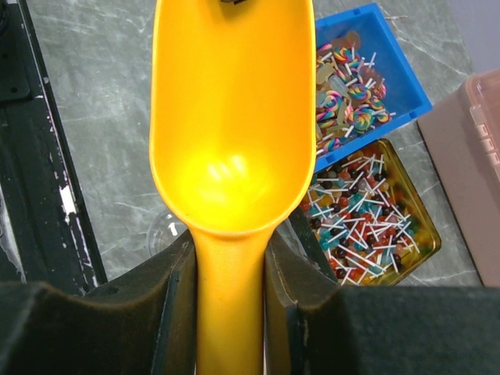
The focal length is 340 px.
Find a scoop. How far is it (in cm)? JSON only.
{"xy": [232, 95], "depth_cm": 13.8}
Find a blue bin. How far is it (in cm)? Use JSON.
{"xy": [407, 102], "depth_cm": 42.9}
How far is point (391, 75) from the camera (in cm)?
43.1
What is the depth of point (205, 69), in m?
0.13
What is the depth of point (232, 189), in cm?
13.6
